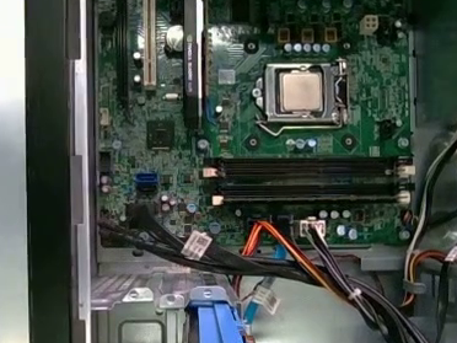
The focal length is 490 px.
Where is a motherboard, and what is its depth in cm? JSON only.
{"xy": [252, 58], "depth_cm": 37.6}
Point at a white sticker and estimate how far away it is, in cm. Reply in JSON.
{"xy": [198, 242], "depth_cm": 30.4}
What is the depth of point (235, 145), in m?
0.375
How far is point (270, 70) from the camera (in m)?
0.374
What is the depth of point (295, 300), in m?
0.395
